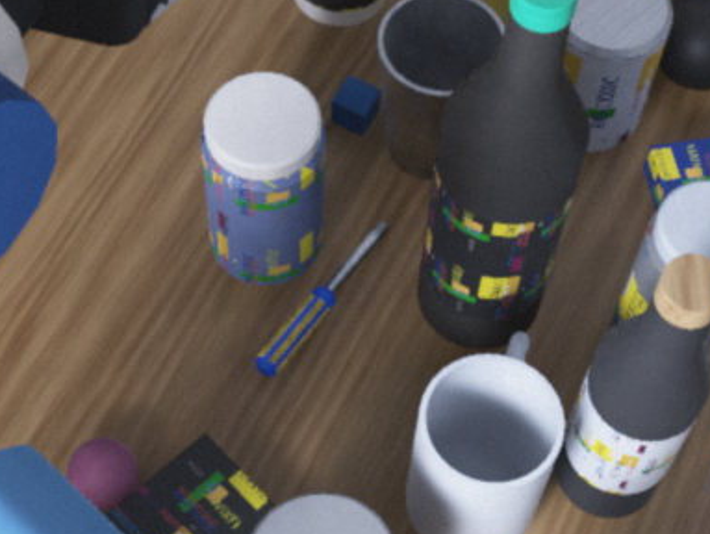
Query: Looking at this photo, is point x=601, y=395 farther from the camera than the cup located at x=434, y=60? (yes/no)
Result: No.
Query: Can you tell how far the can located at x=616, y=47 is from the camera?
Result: Approx. 0.924 meters.
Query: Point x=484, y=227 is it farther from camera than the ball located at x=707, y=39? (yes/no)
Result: No.
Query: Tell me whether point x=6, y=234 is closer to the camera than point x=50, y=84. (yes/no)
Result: Yes.
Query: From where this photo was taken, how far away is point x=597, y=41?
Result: Approx. 0.926 meters.
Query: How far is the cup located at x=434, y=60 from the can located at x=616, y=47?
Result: Approx. 0.121 meters.
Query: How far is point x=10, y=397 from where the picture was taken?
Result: Approx. 0.924 meters.
